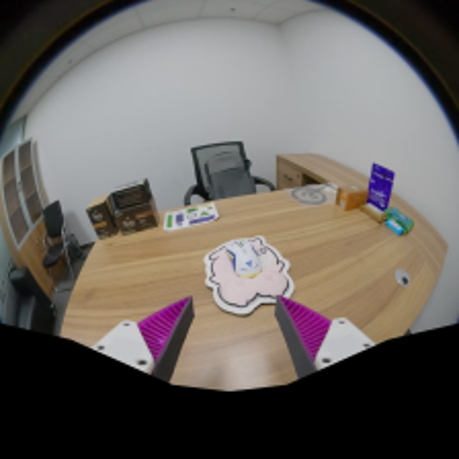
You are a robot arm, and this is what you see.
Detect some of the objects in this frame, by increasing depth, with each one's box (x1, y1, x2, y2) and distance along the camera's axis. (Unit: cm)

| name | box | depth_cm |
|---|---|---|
| pink mouse pad | [203, 236, 295, 316] | 33.7 |
| white computer mouse | [225, 240, 262, 277] | 39.3 |
| black brown box | [86, 197, 119, 240] | 53.2 |
| black brown box | [111, 178, 152, 209] | 53.7 |
| black brown box | [109, 195, 160, 236] | 57.6 |
| coiled grey cable | [291, 182, 338, 205] | 72.4 |
| wooden cabinet | [277, 156, 320, 191] | 130.1 |
| black office chair | [184, 141, 275, 205] | 130.2 |

